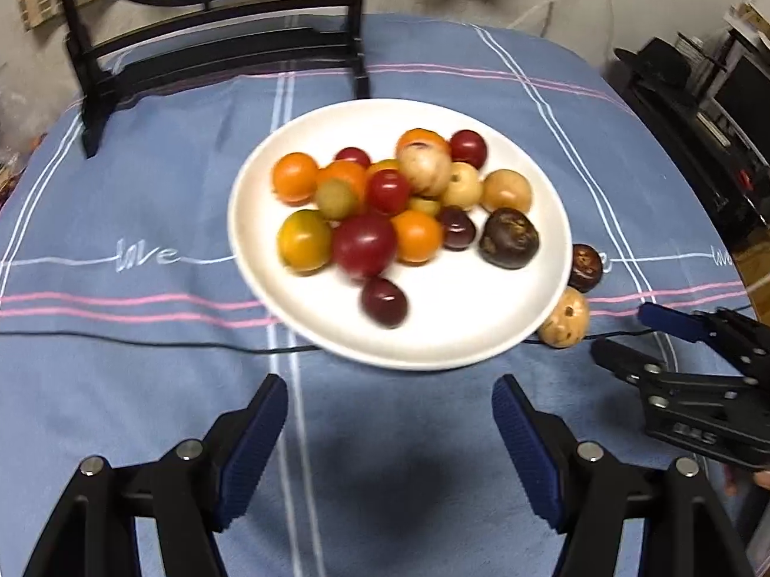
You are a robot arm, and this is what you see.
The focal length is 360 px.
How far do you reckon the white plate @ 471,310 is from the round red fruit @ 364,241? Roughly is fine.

Approx. 9 centimetres.

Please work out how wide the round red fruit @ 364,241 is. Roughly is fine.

Approx. 4 centimetres.

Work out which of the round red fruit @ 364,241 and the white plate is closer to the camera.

The round red fruit.

